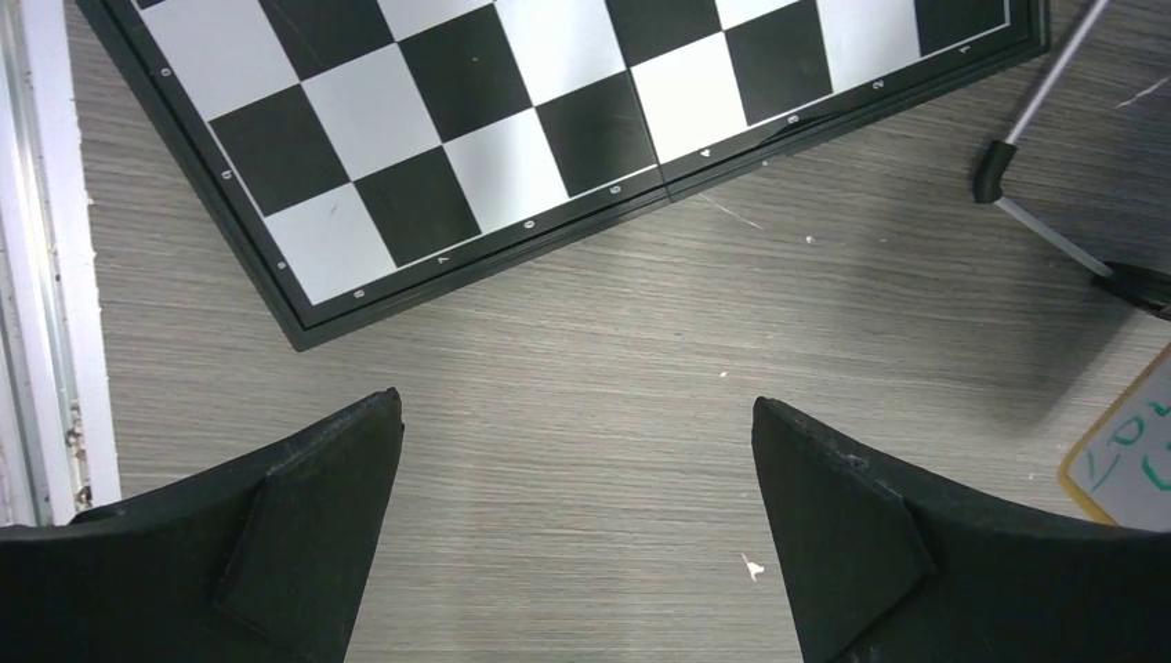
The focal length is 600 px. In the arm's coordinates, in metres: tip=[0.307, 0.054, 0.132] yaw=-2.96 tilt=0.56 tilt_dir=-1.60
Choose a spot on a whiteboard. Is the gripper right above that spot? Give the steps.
Whiteboard: pixel (1116, 468)
Where the gripper would land: (543, 288)
Gap right in the picture ≈ 0.262 m
Gap up in the picture ≈ -0.081 m
Picture right, in the arm's axes = (cos(yaw), sin(yaw)) = (cos(-2.96), sin(-2.96)) = (-0.984, -0.181)
Picture up, in the arm's axes = (-sin(yaw), cos(yaw)) = (0.181, -0.984)
Move = gap right × picture right + gap up × picture up = 0.262 × (-0.984, -0.181) + (-0.081) × (0.181, -0.984) = (-0.272, 0.032) m
Target = tip + move = (0.307, 0.054) + (-0.272, 0.032) = (0.035, 0.086) m
Length of the move = √((-0.272)² + 0.032²) = 0.274 m
Lined up (within 0.02 m)? 0.274 ≥ 0.02, so no
